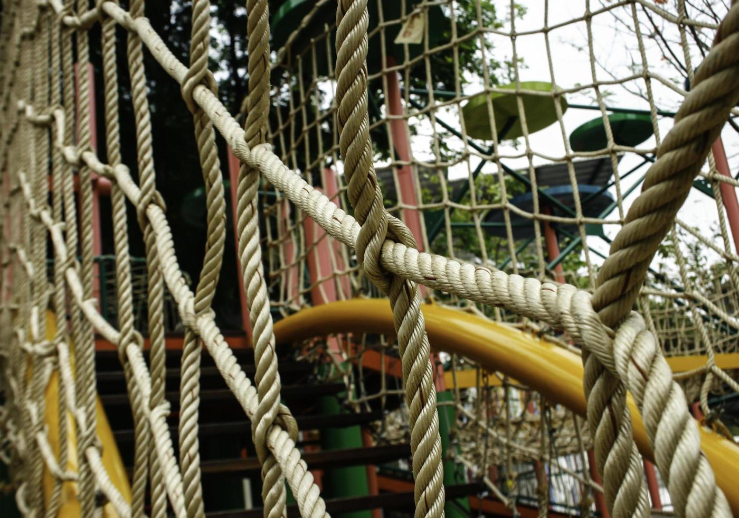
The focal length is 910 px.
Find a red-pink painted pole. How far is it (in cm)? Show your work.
Location: (92, 176)
Edge pixels: (88, 63), (99, 303)
Size in pixels = sqrt((99 - 88)**2 + (303 - 63)**2) = 240 px
Physical size ~ 130.0 cm
Distance = focal length * physical size / size in pixels = 910 * 130.0 / 240 = 492.9 cm
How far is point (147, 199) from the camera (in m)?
2.241
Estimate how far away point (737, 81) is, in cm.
163.5
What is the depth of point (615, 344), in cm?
167.0
